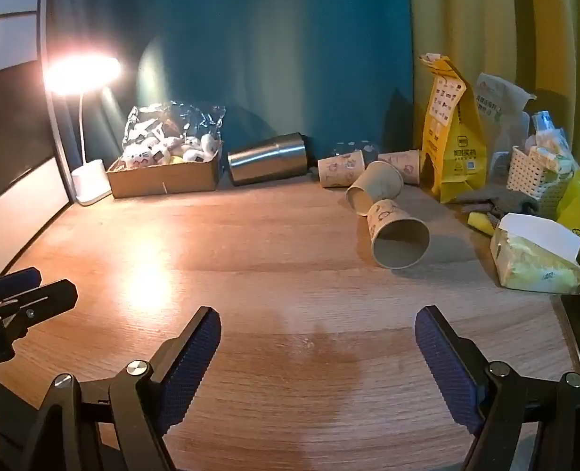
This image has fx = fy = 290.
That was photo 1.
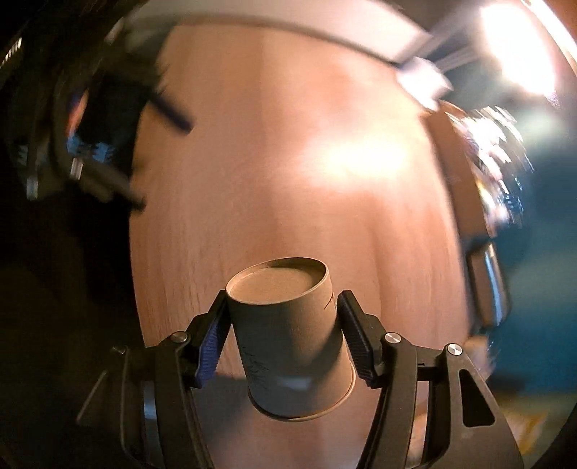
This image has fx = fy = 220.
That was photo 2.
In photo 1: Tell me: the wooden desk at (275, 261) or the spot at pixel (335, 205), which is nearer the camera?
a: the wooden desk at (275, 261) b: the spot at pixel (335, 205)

a

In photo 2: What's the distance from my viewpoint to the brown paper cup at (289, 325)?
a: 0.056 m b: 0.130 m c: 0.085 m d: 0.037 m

c

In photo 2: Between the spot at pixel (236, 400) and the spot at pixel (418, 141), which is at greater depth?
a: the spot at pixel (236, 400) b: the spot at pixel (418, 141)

b

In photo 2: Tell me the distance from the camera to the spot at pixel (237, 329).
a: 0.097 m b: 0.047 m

a

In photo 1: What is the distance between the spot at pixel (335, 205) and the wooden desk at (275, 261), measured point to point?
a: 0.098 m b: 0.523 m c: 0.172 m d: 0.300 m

c

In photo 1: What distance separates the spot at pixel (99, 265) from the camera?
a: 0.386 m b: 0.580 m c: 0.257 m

a

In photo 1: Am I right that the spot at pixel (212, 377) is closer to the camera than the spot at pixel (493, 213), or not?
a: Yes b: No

a

